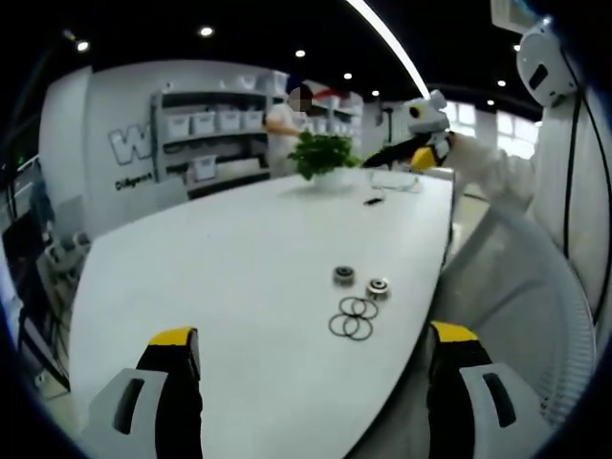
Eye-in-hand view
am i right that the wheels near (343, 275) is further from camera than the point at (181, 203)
No
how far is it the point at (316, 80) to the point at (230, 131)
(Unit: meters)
2.649
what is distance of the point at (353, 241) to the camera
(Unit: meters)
0.511
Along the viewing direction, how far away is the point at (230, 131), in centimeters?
200.2
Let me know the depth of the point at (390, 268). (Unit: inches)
15.5
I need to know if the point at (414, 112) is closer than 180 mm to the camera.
No
